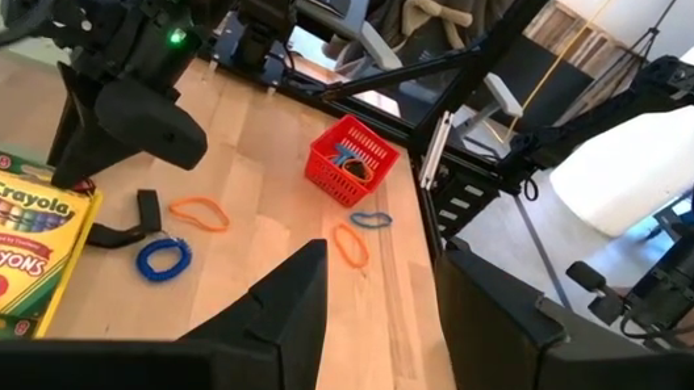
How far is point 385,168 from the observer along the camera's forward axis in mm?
656

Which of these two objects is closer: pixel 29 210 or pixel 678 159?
pixel 29 210

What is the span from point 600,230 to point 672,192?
498 millimetres

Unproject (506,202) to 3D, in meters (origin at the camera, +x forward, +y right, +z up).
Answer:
(2.655, 0.988, -0.047)

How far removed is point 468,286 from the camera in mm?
84

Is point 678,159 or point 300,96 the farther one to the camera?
point 678,159

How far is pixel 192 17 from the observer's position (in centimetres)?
26.6

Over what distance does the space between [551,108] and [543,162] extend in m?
2.753

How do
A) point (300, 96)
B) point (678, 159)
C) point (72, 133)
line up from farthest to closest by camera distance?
point (678, 159) > point (300, 96) > point (72, 133)

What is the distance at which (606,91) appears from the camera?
3141 mm

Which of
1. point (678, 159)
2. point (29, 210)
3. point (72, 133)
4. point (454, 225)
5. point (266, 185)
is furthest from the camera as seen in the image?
point (678, 159)

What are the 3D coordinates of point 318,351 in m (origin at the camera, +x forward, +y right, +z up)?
(0.091, -0.006, -0.033)

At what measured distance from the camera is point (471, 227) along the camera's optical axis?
224.8 cm

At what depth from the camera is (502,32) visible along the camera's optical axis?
25.54 inches

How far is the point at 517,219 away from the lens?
8.443 ft

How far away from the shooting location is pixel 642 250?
10.559 feet

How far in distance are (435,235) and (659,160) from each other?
2.712 meters

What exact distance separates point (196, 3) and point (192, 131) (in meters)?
0.084

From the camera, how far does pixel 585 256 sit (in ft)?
8.823

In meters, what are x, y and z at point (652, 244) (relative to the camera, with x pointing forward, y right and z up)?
(3.343, 2.380, -0.388)

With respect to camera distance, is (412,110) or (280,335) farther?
(412,110)

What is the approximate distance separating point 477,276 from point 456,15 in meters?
1.491

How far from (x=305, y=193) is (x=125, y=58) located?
360mm
